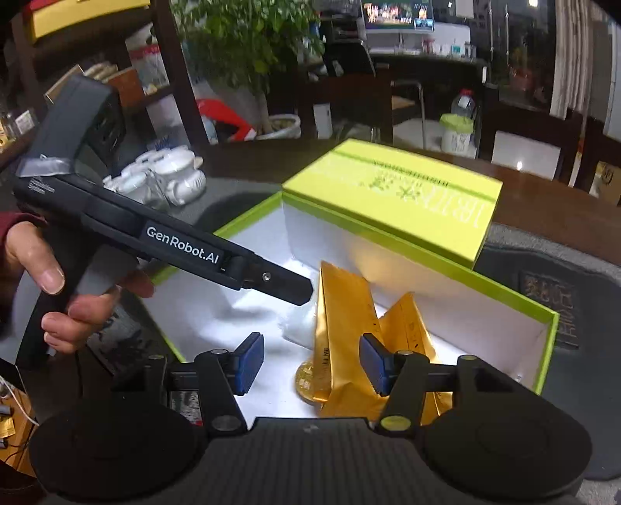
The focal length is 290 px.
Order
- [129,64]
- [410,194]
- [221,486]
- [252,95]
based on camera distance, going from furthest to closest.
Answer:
[252,95] > [129,64] > [410,194] > [221,486]

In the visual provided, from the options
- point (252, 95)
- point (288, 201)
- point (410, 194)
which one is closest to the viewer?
point (288, 201)

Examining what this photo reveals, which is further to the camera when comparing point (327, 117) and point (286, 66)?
point (327, 117)

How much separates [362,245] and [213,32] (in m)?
1.124

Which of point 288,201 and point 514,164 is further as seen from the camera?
point 514,164

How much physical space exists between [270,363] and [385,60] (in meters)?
2.329

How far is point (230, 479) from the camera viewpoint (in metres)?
0.039

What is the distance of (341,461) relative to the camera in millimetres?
45

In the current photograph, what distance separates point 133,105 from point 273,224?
745mm

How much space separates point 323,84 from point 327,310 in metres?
1.092

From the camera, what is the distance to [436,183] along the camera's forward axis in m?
0.367

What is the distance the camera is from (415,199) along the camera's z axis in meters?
0.345

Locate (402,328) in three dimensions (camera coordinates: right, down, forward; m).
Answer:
(0.075, 0.048, 0.222)

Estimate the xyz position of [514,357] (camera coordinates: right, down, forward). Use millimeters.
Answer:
(171, 74, 189)

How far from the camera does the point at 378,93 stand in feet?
3.108

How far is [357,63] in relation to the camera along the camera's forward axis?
1283 millimetres

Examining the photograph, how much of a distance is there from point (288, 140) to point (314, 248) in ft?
1.442

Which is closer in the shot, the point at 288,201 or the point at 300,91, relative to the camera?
the point at 288,201

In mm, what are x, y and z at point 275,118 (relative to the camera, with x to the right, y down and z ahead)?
(-196, -847, 1461)

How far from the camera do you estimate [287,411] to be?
0.223m

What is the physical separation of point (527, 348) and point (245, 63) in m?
1.396

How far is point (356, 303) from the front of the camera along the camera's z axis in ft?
0.798

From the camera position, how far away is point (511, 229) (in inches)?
13.14
